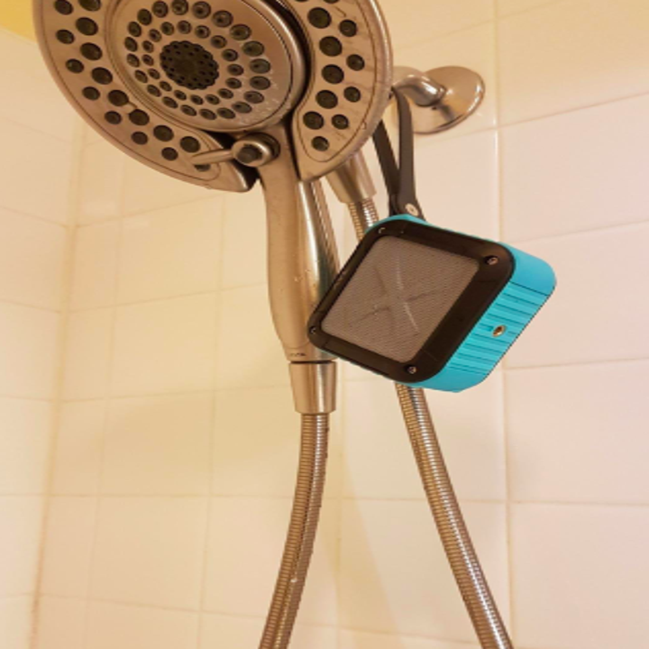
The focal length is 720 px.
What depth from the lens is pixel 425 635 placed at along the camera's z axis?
0.62 m

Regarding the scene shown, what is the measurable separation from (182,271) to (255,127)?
1.26 ft

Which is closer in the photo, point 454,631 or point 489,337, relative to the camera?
point 489,337

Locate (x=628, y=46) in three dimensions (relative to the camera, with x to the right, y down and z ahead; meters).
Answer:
(0.26, -0.24, 0.63)

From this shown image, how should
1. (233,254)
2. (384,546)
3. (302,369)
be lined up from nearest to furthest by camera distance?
(302,369) < (384,546) < (233,254)

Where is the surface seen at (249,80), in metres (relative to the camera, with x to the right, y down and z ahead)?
(-0.05, -0.15, 0.45)

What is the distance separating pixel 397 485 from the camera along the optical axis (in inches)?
26.0

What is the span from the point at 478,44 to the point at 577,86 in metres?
0.11

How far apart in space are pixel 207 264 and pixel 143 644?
16.4 inches

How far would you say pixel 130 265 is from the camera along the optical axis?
90 cm

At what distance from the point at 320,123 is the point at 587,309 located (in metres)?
0.29

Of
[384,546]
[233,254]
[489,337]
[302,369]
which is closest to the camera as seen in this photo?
[489,337]

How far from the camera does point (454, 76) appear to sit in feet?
2.29

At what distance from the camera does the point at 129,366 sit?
86 centimetres

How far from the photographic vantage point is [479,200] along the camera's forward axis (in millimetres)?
673

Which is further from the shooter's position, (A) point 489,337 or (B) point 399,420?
(B) point 399,420

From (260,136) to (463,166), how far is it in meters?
0.26

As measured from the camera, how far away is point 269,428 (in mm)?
742

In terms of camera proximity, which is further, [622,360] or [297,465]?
[297,465]

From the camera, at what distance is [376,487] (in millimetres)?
670

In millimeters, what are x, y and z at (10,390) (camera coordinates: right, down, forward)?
(-376, 79, 867)

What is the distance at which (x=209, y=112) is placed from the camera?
479 millimetres

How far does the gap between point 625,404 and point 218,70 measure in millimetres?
396
